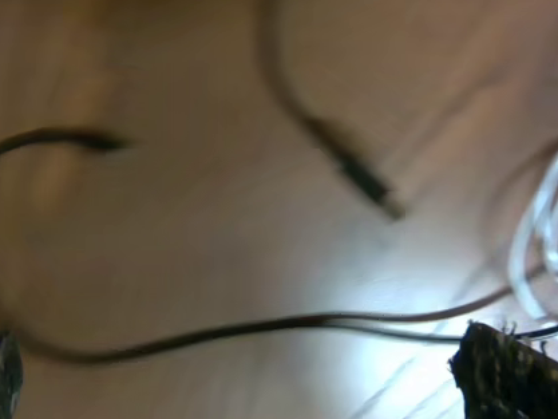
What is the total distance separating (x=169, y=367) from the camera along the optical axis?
265 millimetres

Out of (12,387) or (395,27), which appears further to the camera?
(395,27)

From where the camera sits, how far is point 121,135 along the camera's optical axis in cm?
23.1

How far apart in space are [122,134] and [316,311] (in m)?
0.15

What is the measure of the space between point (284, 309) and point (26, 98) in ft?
0.62

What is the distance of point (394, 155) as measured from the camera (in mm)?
237

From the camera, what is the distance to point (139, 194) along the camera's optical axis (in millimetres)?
239

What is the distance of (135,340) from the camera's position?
0.26 metres

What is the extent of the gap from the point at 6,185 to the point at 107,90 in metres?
0.08

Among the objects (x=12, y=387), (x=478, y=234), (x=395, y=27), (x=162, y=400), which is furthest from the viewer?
(x=162, y=400)

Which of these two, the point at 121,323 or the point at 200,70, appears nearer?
the point at 200,70

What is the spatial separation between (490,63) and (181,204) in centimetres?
17.4

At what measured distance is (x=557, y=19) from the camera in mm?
223

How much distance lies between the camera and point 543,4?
0.727 feet

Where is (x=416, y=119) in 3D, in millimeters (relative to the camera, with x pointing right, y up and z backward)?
(70, 46, -233)

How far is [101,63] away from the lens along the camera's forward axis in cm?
22.2

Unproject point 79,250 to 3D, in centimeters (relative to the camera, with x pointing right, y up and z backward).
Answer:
(-11.9, -2.5, -24.6)

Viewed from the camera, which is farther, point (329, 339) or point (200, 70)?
point (329, 339)

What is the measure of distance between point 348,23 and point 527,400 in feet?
0.62

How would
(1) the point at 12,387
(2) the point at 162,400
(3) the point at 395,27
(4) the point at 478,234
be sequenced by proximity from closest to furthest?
(1) the point at 12,387 → (3) the point at 395,27 → (4) the point at 478,234 → (2) the point at 162,400

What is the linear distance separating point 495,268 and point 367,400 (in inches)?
4.28

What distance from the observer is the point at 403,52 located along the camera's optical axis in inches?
8.86

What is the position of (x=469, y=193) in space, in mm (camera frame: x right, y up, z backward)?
(100, 8, -243)
